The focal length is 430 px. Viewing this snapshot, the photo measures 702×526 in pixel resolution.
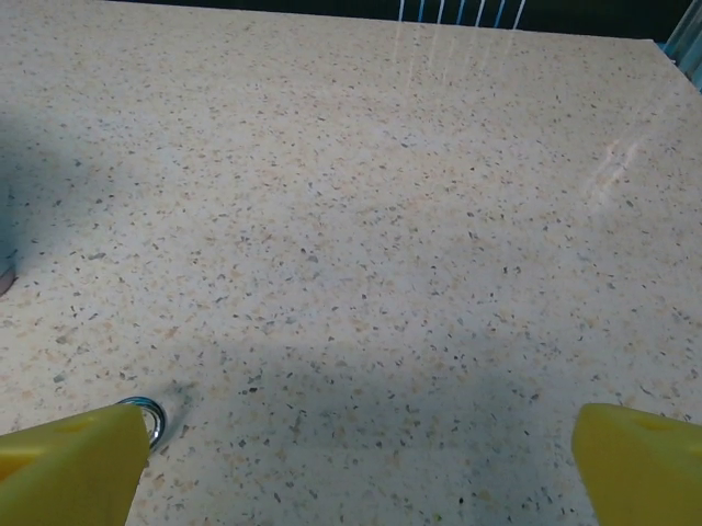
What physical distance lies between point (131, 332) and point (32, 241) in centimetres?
7.7

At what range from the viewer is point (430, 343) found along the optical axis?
0.184 metres

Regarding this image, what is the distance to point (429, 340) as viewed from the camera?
7.26 inches

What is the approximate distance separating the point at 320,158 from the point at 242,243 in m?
0.078

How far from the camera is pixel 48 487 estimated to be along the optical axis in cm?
6.7

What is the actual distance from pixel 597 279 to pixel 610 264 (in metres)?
0.015

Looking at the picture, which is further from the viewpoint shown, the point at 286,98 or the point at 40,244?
the point at 286,98

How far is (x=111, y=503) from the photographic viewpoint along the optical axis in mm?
83

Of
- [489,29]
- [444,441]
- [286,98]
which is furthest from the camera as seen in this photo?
[489,29]

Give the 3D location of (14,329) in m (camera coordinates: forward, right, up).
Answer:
(0.175, -0.139, -0.026)

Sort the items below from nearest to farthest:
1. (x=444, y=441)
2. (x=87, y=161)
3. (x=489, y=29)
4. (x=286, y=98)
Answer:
(x=444, y=441) → (x=87, y=161) → (x=286, y=98) → (x=489, y=29)

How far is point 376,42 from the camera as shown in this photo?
1.165 ft

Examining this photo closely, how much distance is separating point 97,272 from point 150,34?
9.47 inches

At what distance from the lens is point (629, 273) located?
0.707ft

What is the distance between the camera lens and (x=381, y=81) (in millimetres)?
315

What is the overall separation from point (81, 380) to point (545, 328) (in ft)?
0.635

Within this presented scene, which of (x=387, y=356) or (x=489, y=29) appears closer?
(x=387, y=356)

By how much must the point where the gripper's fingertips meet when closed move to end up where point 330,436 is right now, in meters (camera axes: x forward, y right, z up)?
(0.064, -0.009, -0.028)

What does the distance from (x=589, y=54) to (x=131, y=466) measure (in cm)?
43.9

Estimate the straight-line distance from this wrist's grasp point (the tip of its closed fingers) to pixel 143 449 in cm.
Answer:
4.8

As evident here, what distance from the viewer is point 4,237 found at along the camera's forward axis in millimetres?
204

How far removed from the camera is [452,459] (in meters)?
0.155

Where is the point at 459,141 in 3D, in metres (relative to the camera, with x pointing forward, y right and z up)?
(0.276, 0.068, 0.081)

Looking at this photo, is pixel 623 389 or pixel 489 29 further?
pixel 489 29

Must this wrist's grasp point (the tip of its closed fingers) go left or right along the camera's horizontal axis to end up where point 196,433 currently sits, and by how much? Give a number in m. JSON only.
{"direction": "left", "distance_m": 0.058}

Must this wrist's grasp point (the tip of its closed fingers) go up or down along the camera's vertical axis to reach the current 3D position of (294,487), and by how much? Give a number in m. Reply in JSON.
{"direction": "down", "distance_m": 0.041}

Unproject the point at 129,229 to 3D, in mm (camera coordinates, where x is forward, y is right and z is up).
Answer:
(212, -110, 19)
